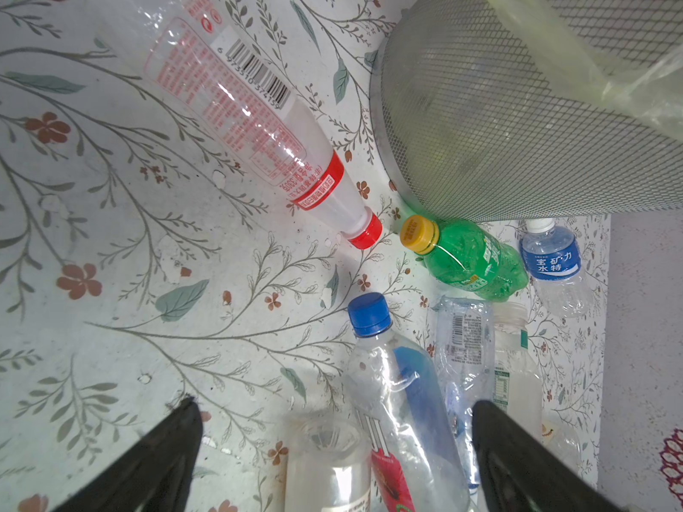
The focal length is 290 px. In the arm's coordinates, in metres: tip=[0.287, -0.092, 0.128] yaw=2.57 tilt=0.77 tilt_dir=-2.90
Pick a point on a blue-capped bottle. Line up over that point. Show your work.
Blue-capped bottle: at (397, 399)
Going straight down, the gripper lands at: (244, 342)
Offset right in the picture ≈ 0.090 m
Offset up in the picture ≈ -0.038 m
Picture right, in the arm's axes = (cos(yaw), sin(yaw)) = (cos(2.57), sin(2.57)) = (-0.841, 0.541)
Picture up, in the arm's axes = (-sin(yaw), cos(yaw)) = (-0.541, -0.841)
Move = offset right × picture right + offset up × picture up = 0.090 × (-0.841, 0.541) + (-0.038) × (-0.541, -0.841) = (-0.055, 0.081) m
New position = tip + move = (0.287, -0.092) + (-0.055, 0.081) = (0.232, -0.011) m
Length of the move = √((-0.055)² + 0.081²) = 0.098 m
Lined up before the move (within 0.02 m)? 0.098 ≥ 0.02, so no
